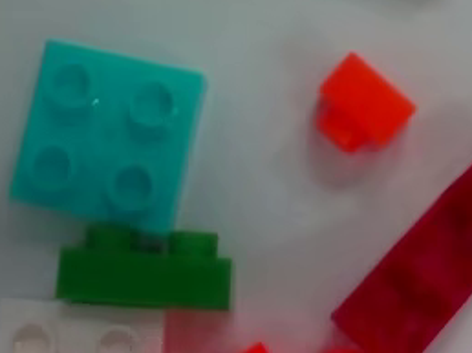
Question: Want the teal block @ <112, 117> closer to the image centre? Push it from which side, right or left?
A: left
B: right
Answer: A

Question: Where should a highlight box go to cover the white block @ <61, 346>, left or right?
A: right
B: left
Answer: B

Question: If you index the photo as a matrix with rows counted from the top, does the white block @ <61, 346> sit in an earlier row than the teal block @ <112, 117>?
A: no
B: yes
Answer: A

